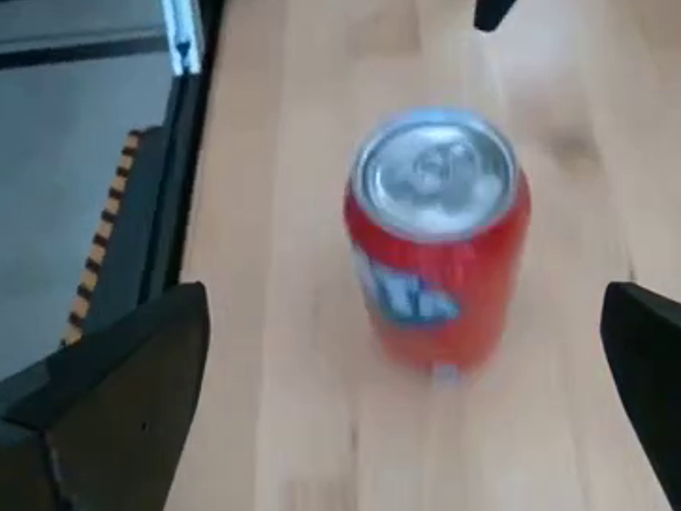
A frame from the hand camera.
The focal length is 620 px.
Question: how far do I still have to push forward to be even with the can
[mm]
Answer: 96

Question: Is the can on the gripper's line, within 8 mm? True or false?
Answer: false

